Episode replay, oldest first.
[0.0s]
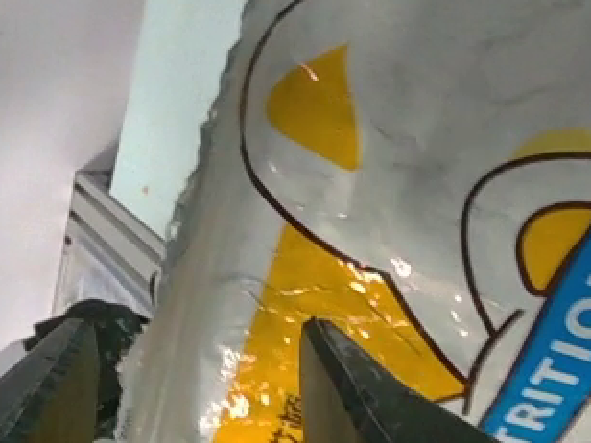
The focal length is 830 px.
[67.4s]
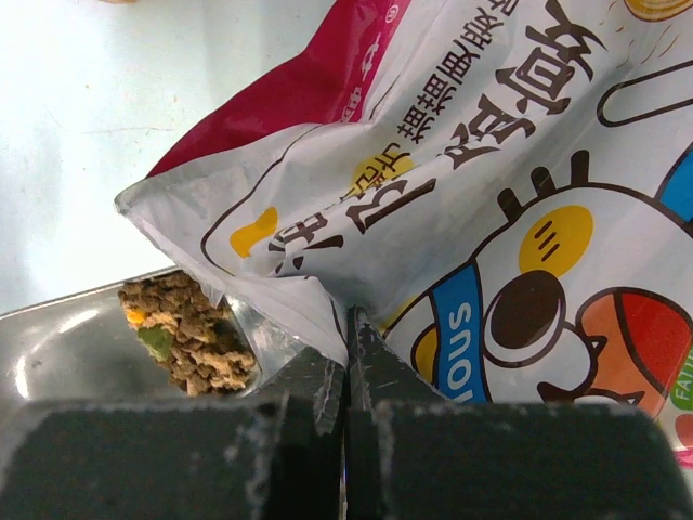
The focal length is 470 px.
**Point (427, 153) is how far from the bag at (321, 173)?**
approx. 3.9 centimeters

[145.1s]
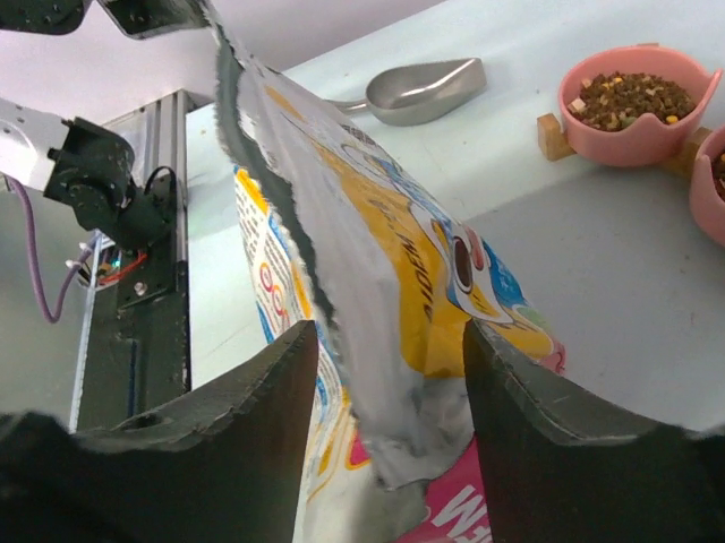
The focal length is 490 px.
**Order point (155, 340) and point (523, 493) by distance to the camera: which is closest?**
point (523, 493)

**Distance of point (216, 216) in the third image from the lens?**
approx. 60.3 centimeters

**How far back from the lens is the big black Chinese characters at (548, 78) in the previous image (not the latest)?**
approx. 15.9 centimeters

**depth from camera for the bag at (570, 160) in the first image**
approx. 16.6 centimeters

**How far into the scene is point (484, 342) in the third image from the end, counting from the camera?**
approx. 17.8 centimeters

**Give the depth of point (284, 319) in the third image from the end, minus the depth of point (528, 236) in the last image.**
-26.5 centimeters

